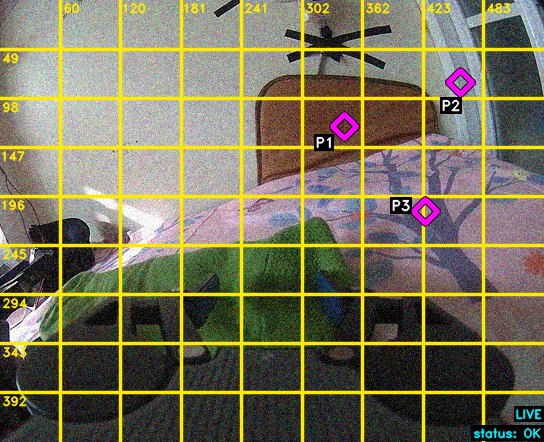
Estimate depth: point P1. Roughly 0.449 m.
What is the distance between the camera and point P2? Roughly 0.349 m.
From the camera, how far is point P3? Roughly 0.220 m.
